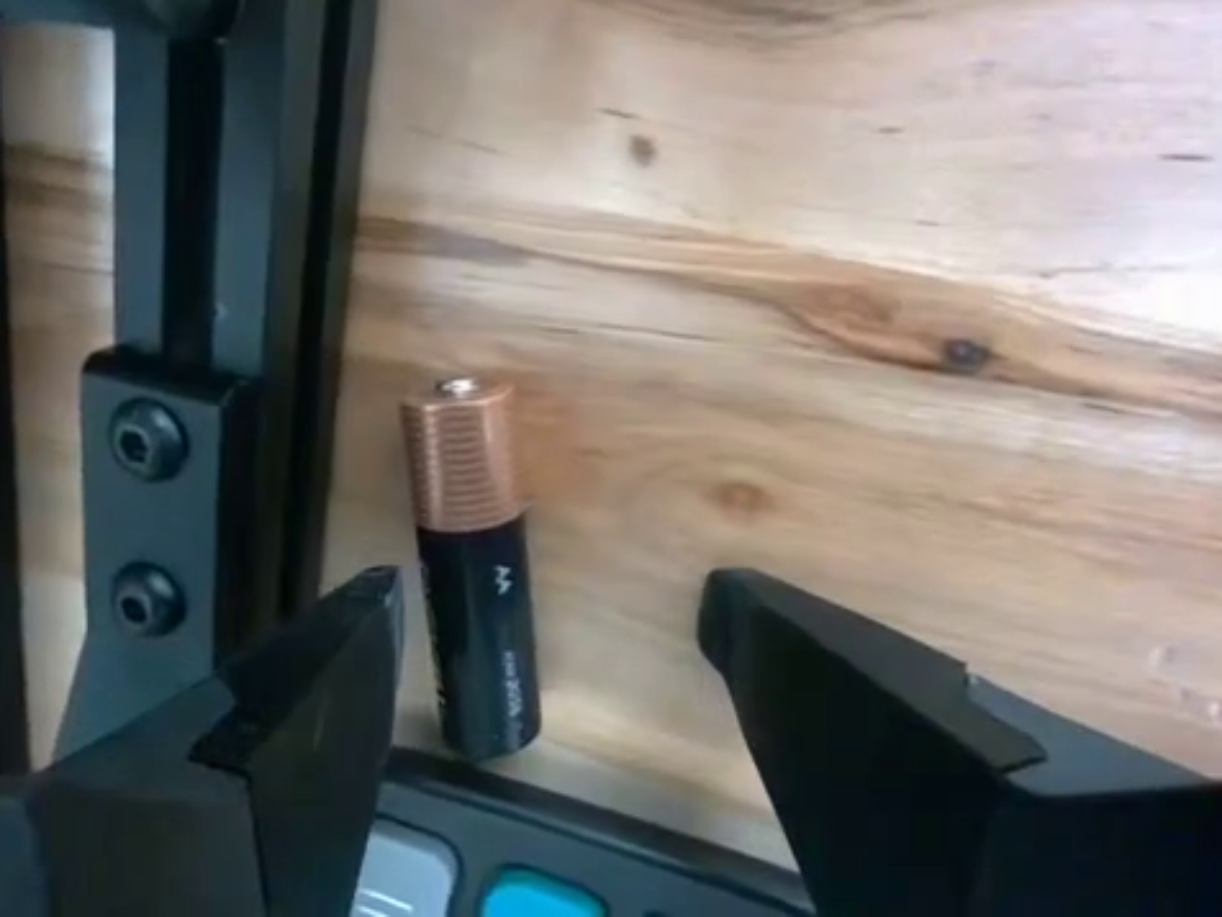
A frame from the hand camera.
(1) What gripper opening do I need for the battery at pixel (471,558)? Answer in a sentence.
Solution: A gripper closing on the battery at pixel (471,558) needs an opening of about 1.3 cm.
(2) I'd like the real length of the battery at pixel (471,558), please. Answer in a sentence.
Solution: The longest side of the battery at pixel (471,558) is approximately 4.9 cm.
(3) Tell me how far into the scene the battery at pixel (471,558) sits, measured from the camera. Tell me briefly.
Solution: The depth at the battery at pixel (471,558) is 10.0 cm.
